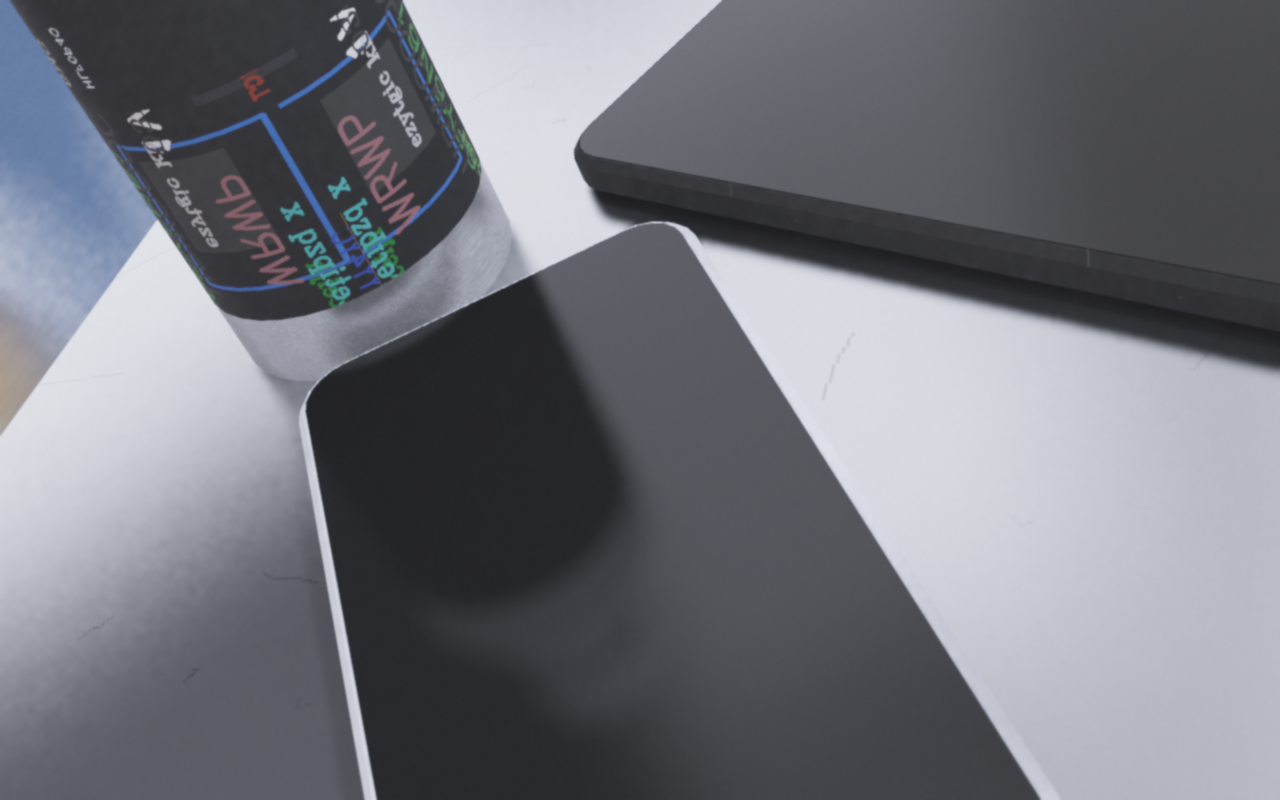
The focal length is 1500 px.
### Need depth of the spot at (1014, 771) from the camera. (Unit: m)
Somewhere near 0.160 meters.

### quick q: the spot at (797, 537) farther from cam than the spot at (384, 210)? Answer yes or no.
no

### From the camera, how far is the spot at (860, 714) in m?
About 0.172 meters.

